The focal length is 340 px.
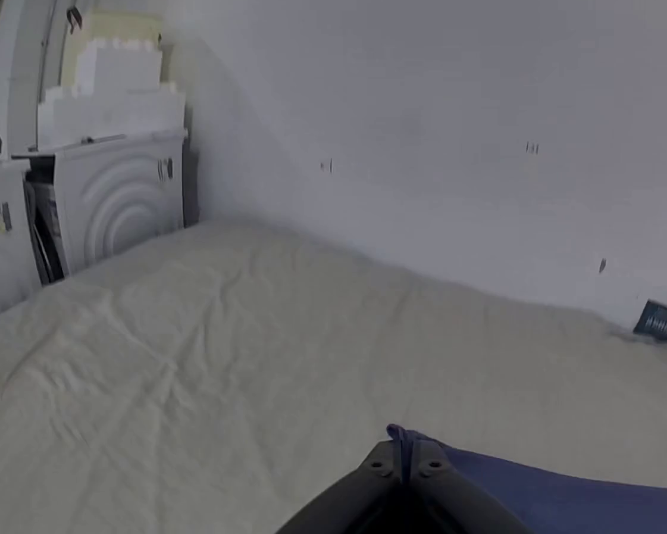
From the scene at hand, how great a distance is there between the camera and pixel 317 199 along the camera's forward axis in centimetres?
119.4

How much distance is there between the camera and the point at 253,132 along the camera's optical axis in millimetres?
1222

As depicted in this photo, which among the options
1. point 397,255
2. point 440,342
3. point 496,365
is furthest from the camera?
point 397,255

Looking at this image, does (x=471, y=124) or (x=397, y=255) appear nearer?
(x=471, y=124)

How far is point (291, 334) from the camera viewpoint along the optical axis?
0.676 metres

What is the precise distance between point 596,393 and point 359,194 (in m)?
0.913

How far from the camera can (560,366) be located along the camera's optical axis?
0.622 meters

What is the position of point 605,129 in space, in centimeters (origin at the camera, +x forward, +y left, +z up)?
(71.0, -76.0, 43.3)

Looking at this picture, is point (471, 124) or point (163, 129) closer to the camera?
point (471, 124)

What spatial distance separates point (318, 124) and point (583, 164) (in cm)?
86.4

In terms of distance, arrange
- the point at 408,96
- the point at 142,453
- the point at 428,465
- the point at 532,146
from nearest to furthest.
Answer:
the point at 428,465 → the point at 142,453 → the point at 532,146 → the point at 408,96

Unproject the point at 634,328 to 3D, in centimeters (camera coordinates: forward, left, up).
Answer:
(82.0, -102.0, -19.7)

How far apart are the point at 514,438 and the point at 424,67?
1.005 metres

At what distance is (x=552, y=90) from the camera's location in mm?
751

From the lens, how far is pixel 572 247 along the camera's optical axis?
86.2cm

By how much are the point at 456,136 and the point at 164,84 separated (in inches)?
43.57

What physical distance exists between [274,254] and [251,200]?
0.387 m

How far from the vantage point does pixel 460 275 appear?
105.4 centimetres

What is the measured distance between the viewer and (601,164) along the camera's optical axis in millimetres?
748

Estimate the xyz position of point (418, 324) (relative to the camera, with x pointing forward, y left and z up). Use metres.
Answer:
(0.752, -0.195, -0.132)

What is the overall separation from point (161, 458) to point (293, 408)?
0.219 meters

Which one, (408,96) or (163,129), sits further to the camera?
(163,129)

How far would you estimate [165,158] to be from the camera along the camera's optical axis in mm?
1164
